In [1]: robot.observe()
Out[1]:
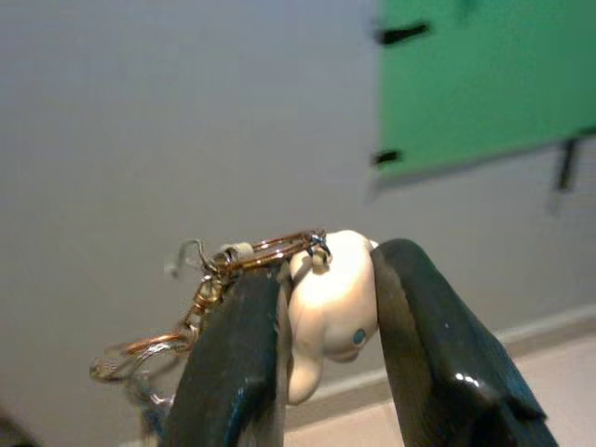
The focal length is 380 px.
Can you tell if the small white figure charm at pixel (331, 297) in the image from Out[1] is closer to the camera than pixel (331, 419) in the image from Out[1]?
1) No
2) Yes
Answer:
2) Yes
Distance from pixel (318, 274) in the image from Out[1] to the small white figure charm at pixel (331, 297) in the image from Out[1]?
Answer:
6 mm
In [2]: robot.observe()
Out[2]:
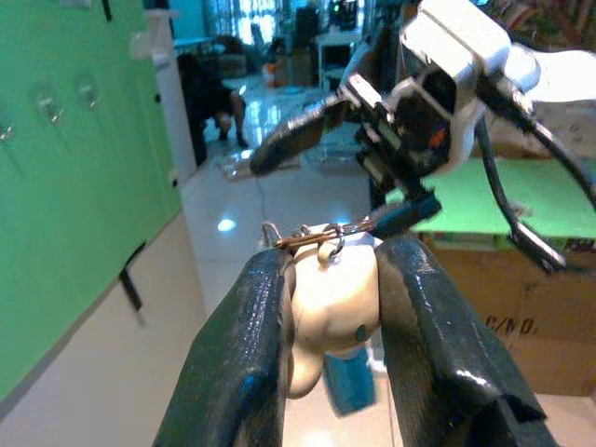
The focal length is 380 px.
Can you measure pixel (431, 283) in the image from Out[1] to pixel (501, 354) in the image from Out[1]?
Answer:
16 mm
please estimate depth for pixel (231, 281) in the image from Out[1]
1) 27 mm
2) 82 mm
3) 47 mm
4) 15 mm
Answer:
2) 82 mm
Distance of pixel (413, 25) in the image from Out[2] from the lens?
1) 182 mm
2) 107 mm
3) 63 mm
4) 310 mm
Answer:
1) 182 mm
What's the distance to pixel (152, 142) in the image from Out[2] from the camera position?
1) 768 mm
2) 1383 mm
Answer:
1) 768 mm
